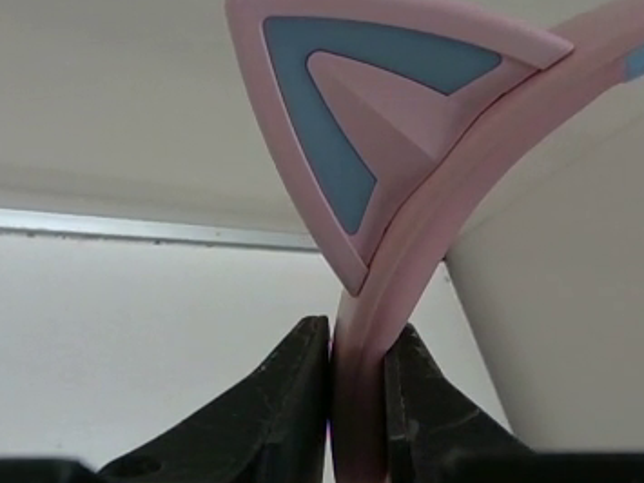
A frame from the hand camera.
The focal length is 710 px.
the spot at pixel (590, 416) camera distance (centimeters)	96.3
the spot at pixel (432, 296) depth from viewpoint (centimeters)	102.5
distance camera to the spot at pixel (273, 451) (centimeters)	7.9
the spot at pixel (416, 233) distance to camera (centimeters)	11.6
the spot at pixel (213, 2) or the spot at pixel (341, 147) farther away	spot at pixel (213, 2)
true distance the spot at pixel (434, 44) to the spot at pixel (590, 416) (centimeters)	96.8
